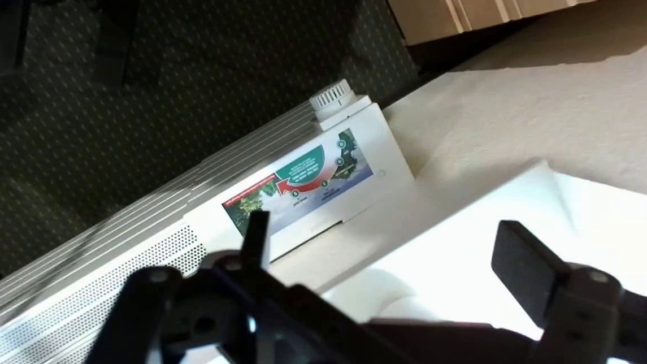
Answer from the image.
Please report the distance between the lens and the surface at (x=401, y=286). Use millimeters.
Approx. 447mm.
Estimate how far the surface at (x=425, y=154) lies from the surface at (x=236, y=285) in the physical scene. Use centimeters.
Approx. 61.7cm.
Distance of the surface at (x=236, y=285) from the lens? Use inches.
Approx. 4.1in.
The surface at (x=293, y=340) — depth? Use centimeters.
Approx. 8.4cm.
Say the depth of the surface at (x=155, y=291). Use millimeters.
Approx. 99mm.
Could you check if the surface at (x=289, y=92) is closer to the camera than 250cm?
Yes.
